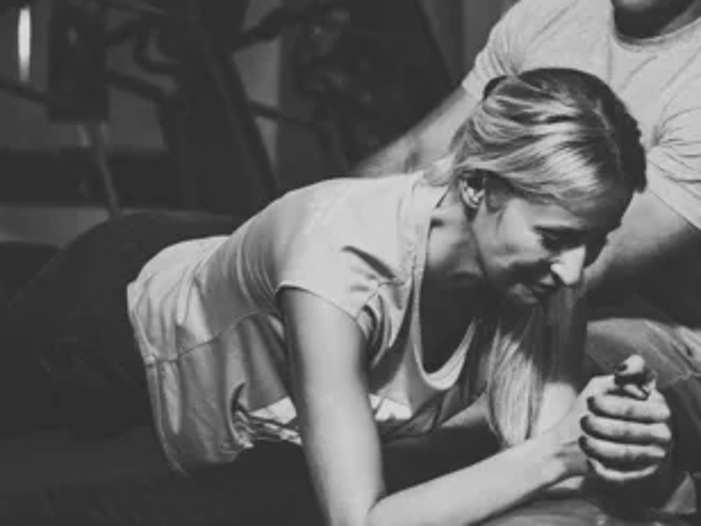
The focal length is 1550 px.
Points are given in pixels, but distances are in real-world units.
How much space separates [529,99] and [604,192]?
12 centimetres

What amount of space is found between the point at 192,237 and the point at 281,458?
35 cm

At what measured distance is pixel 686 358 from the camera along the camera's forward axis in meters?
2.02

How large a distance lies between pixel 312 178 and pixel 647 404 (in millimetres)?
5481

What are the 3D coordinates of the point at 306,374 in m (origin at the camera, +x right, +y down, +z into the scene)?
(-0.04, 0.10, 1.45)

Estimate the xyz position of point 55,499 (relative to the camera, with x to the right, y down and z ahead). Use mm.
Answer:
(-547, 439, 2875)

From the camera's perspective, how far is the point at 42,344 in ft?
6.66

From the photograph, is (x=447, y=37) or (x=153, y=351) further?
(x=447, y=37)

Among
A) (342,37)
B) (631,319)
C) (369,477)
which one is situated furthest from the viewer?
(342,37)

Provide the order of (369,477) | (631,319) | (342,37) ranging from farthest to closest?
(342,37) > (631,319) > (369,477)

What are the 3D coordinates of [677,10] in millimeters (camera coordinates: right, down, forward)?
(447, -346, 2113)

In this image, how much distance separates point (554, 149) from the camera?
1412mm

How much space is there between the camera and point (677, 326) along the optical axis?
6.84 feet

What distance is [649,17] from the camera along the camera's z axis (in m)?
2.11

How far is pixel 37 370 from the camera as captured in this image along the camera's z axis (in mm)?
2047

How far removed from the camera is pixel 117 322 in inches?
77.4

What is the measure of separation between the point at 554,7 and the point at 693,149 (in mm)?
419

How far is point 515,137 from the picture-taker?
4.70 feet

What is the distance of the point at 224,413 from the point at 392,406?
25cm

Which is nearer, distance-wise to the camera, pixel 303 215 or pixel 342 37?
pixel 303 215

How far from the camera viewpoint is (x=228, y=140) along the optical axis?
15.4ft

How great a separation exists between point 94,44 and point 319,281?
3751 millimetres

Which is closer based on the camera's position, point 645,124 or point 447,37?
point 645,124
